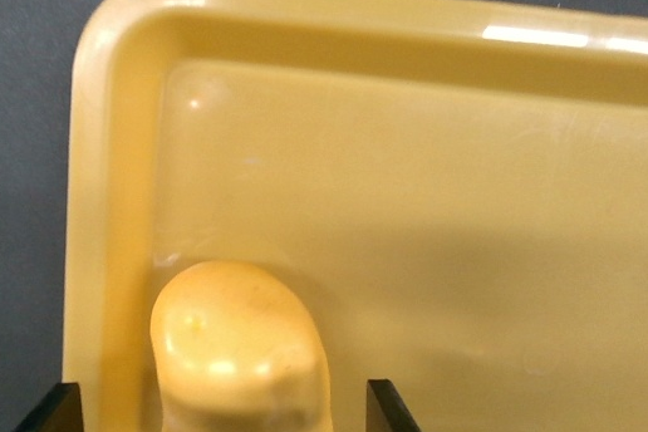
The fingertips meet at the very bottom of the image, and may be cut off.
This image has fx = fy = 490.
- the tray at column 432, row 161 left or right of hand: Right
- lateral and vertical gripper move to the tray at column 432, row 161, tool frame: Right: 81 mm, up: 86 mm
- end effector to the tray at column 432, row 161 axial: 38 mm
